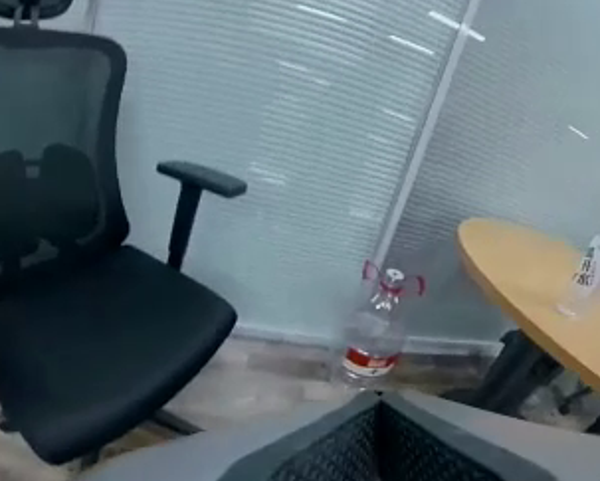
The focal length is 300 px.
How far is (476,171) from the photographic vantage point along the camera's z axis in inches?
36.10

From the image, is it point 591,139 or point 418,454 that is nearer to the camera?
point 418,454

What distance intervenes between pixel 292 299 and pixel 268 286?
112mm

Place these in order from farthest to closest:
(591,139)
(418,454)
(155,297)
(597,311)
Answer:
(591,139) > (155,297) > (597,311) > (418,454)

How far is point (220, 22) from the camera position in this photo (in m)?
0.77

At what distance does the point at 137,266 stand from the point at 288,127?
1.902ft

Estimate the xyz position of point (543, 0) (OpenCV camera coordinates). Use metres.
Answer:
(0.740, -0.818, 0.618)

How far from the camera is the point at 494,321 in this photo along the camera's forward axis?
4.137ft

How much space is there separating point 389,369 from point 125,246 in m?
0.95

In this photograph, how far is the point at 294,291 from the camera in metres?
1.18

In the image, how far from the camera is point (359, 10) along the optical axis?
0.73 m

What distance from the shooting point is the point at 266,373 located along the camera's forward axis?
1126 mm

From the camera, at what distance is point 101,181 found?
0.78 metres

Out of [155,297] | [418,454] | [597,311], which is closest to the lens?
[418,454]

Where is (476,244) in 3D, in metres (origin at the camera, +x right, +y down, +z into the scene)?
(0.422, 0.008, 0.640)

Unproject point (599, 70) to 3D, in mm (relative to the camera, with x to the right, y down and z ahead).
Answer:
(1065, -671, 677)

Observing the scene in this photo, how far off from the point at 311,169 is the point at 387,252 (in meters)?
0.41

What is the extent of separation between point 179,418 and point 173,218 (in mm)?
641

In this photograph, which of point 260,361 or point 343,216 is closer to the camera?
point 343,216

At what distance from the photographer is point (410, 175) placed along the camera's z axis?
0.93 meters

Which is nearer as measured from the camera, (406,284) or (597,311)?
(597,311)

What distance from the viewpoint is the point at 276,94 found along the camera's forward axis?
86.0 centimetres

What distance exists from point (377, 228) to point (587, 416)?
5.041ft
